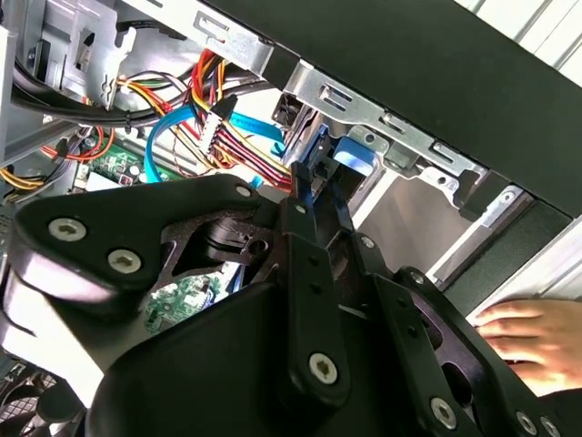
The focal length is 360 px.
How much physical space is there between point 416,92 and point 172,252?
0.301ft

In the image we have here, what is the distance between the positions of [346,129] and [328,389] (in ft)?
0.342

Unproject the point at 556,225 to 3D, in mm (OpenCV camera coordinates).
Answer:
(103, 3, 138)

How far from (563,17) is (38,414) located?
0.525 m

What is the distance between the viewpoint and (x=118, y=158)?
306 mm

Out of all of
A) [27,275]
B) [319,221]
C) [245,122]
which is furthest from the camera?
[245,122]

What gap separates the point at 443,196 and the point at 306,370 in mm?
179

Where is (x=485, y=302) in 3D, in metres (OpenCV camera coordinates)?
(0.087, 0.038, 0.159)

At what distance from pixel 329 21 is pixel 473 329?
10.3 cm

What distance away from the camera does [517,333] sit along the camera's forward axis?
364 millimetres

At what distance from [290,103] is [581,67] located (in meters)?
0.220

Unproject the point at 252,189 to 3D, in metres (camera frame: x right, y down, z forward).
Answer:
(-0.012, -0.008, 0.114)

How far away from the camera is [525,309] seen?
1.202 ft

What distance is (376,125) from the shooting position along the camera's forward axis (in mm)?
129

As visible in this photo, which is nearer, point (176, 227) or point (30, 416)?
point (176, 227)

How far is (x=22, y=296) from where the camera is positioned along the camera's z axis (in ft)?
0.225

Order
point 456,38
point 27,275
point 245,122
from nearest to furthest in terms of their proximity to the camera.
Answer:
point 27,275
point 456,38
point 245,122

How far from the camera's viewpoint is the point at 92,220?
7.3 centimetres

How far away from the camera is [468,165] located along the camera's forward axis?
134 mm

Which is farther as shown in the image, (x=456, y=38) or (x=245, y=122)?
(x=245, y=122)

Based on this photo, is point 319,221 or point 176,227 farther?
point 319,221

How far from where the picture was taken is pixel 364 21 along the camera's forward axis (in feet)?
0.360

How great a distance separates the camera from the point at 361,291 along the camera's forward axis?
0.337 ft
